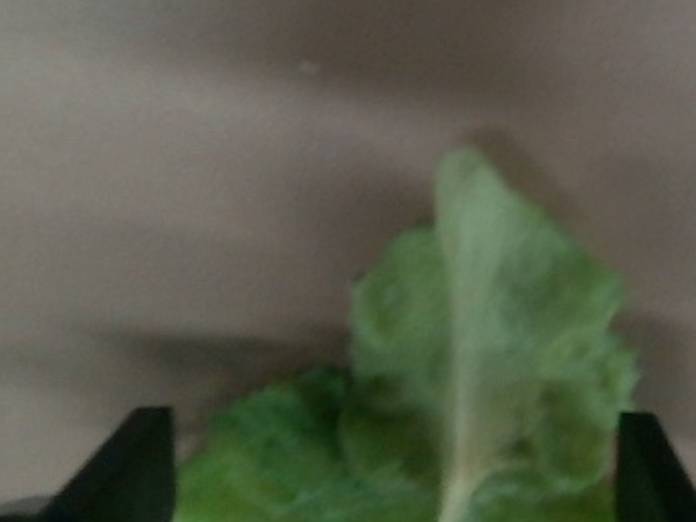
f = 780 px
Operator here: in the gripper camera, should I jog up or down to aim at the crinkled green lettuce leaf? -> down
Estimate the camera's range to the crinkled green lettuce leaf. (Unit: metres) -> 0.162 m
